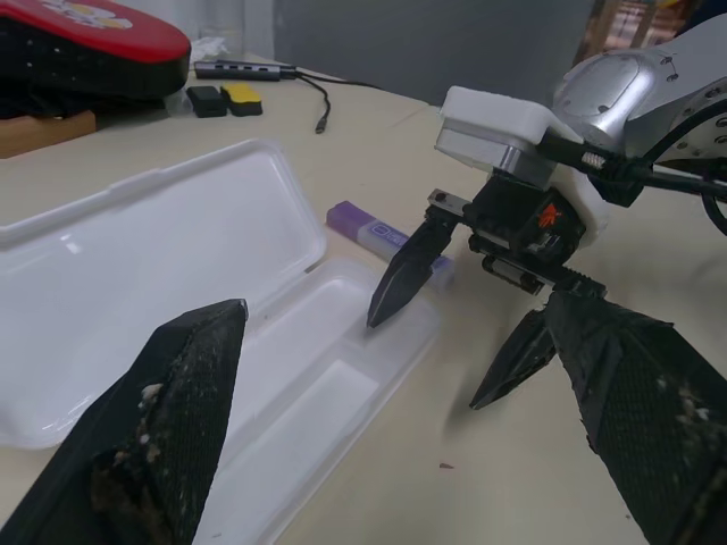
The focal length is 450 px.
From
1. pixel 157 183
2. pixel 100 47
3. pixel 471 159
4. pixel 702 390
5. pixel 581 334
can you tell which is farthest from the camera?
pixel 100 47

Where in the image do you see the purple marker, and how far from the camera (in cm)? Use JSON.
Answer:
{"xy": [387, 233], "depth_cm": 33.6}

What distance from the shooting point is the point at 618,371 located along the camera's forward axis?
7.4 centimetres

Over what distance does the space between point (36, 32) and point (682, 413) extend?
51.5 cm

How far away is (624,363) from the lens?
0.07 m

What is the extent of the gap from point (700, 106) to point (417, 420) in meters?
0.21

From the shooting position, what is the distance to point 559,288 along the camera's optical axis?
21.1cm

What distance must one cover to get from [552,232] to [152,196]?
0.681 feet

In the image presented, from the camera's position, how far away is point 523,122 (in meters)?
0.16

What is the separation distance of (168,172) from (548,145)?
0.645 ft

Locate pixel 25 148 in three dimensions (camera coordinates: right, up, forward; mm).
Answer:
(-324, 123, 425)

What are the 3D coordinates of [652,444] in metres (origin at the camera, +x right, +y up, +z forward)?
(0.043, -0.025, 0.066)

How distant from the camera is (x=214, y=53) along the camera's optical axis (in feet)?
2.29

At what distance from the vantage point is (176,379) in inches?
2.54

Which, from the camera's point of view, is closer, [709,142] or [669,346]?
[669,346]

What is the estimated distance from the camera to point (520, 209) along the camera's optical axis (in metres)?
0.21

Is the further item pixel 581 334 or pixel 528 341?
pixel 528 341

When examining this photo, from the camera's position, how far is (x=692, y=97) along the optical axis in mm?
204
